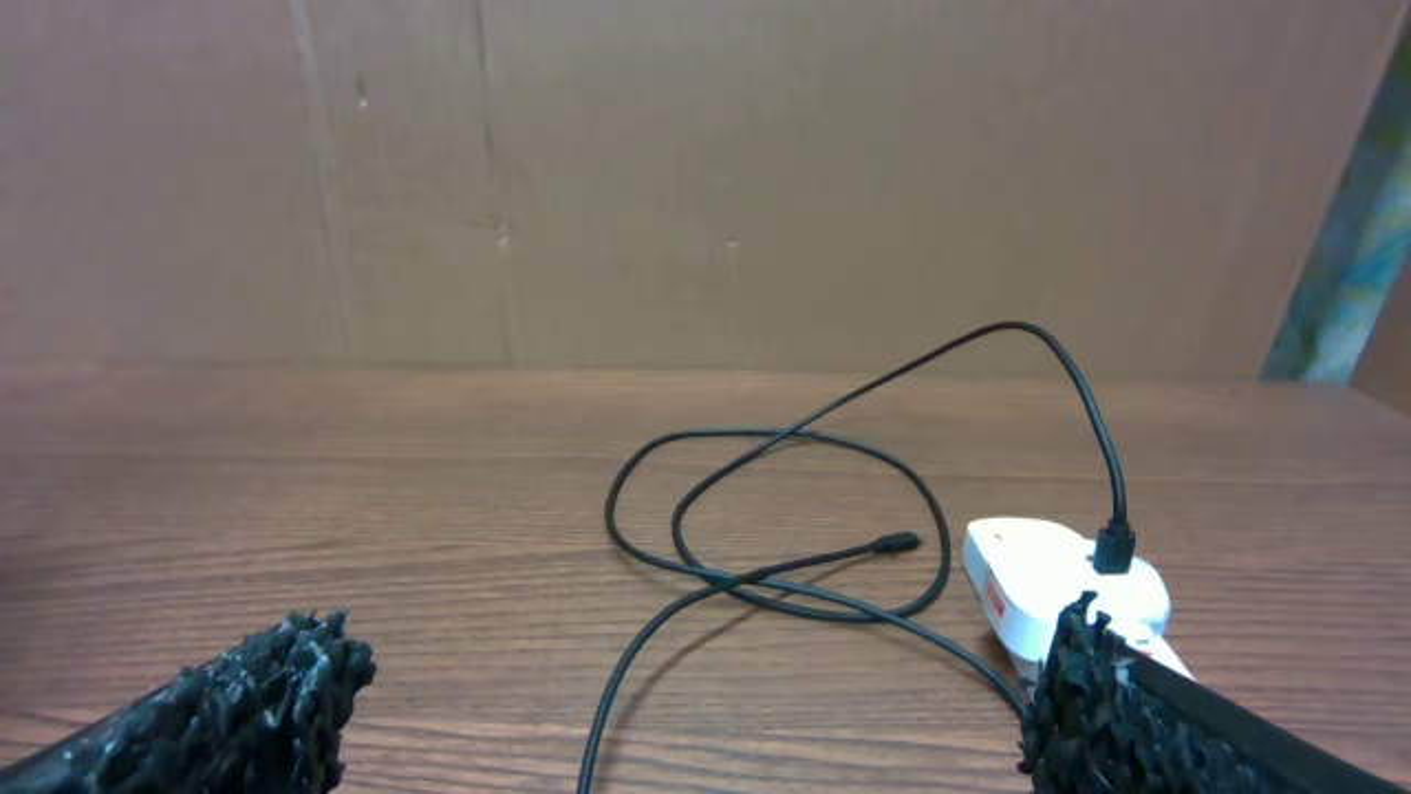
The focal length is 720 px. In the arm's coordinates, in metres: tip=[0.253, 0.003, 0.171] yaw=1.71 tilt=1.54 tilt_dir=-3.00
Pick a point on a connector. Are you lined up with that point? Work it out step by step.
Connector: pixel (1114, 550)
Going straight down, the gripper lands: below the picture
Gap right in the picture ≈ 0.173 m
Gap up in the picture ≈ 0.169 m
Picture right, in the arm's axes = (cos(yaw), sin(yaw)) = (cos(1.71), sin(1.71)) = (-0.139, 0.990)
Picture up, in the arm's axes = (-sin(yaw), cos(yaw)) = (-0.990, -0.139)
Move = gap right · picture right + gap up · picture up = 0.173 · (-0.139, 0.990) + 0.169 · (-0.990, -0.139) = (-0.191, 0.148) m
New position = tip + move = (0.253, 0.003) + (-0.191, 0.148) = (0.062, 0.151) m
Length of the move = √((-0.191)² + 0.148²) = 0.242 m
Lined up (within 0.02 m)? 0.242 ≥ 0.02, so no
